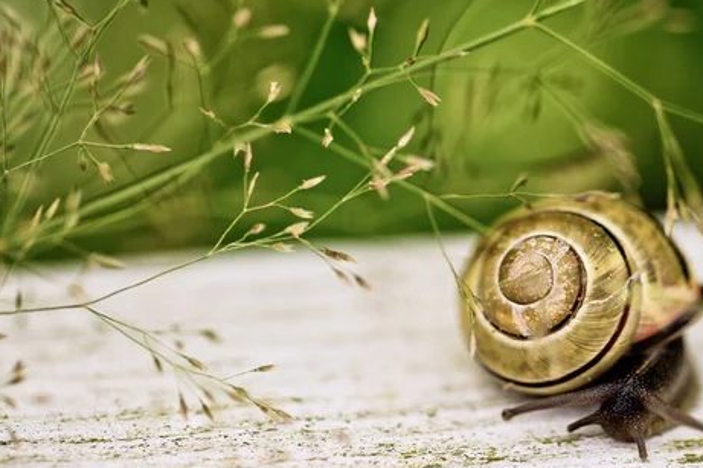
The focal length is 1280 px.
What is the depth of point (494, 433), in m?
0.109
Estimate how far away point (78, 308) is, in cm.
13.3
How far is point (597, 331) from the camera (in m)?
0.108
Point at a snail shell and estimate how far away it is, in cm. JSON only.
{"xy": [572, 290], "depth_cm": 10.8}
